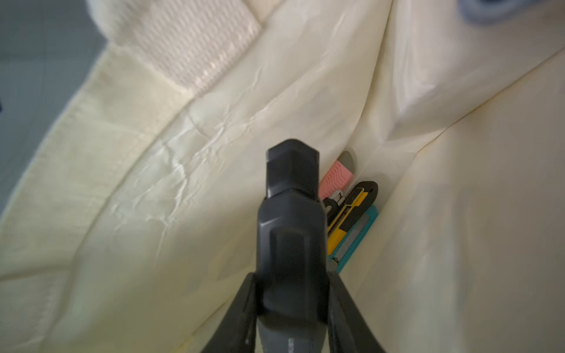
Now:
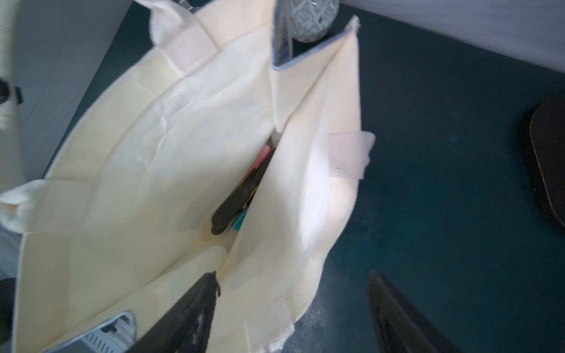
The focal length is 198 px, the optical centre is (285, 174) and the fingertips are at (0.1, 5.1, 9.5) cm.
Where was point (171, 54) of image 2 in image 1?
[152, 55]
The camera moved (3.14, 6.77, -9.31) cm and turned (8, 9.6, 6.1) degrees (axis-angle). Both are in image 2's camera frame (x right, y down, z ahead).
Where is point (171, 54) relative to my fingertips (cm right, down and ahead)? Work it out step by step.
Match in image 1: (152, 55)
Lens distortion: small
Corrected for the turn = (152, 55) rotated by (-8, -9.6, -6.1) degrees = (98, 93)
Disparity in x = 98 − 171 = -73 px
Pixels from centre = 98 − 285 = -187 px
Depth = (focal length × move right − pixels from centre × move ahead) / disparity = (198 × 3.14 − (-187) × (-9.31)) / (-73) = (621.72 − 1740.97) / (-73) = -1119.25 / (-73) = 15.3 cm
Right of the camera ≈ -8.8 cm
Down from the camera ≈ -8.6 cm
Offset = (right, down, depth) − fingertips = (-8.8, -8.6, 15.3) − (0.1, 5.1, 9.5) = (-8.9, -13.7, 5.8) cm
Between the fingers? no
